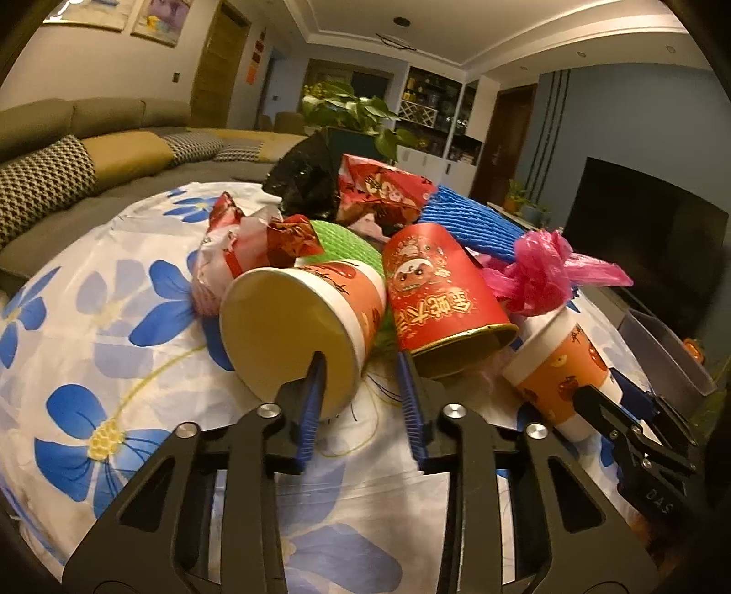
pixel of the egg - Not visible.
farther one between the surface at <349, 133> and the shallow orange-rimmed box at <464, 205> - Not in frame.
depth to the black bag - 0.28 meters.
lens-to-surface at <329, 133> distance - 0.57 meters.
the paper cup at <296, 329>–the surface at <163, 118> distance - 2.29 meters.
